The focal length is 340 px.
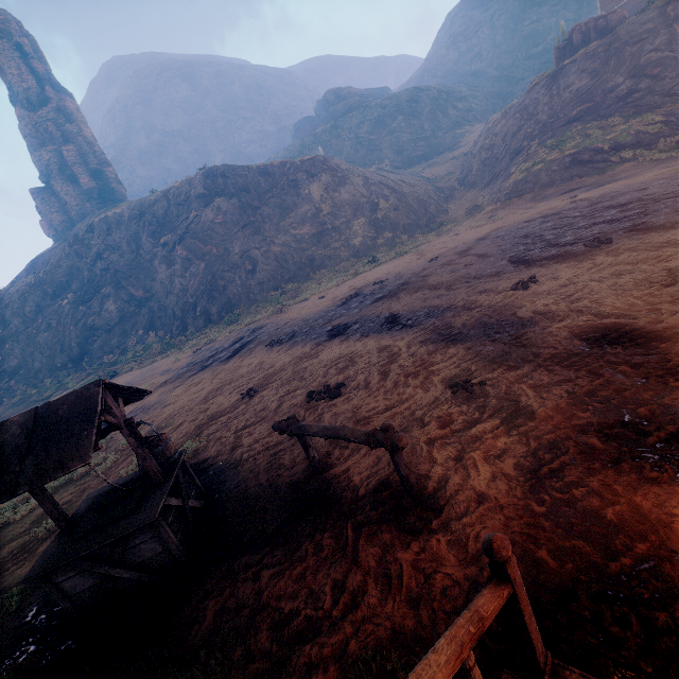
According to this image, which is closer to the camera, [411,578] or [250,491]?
[411,578]

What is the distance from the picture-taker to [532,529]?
9.37 feet

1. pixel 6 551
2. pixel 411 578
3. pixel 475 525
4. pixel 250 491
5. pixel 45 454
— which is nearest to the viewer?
pixel 411 578

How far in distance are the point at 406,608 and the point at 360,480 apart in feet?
5.23

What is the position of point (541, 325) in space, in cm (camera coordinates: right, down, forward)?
(357, -25, 600)

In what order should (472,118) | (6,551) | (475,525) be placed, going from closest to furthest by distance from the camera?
(475,525), (6,551), (472,118)

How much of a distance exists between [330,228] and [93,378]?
20.4m

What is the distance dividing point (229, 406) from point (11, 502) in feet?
17.3

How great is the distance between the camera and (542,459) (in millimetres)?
3439

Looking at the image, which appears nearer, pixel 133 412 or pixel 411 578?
pixel 411 578

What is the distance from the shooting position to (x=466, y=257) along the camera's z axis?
1338 centimetres

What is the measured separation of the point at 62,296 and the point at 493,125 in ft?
146

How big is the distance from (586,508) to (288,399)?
553cm

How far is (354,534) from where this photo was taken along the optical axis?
11.5ft

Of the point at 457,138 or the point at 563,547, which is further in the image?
the point at 457,138

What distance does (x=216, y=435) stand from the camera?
23.2 feet

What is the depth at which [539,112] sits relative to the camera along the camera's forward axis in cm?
2633

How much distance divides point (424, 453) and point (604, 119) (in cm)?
2742

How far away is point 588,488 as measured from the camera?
9.79 ft

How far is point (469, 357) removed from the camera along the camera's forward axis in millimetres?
5980

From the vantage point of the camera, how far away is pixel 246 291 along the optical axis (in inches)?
958

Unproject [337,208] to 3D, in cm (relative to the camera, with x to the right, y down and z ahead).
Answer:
(-13, -1053, 2730)

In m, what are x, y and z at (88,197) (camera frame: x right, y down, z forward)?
(-34.16, -19.28, 46.22)
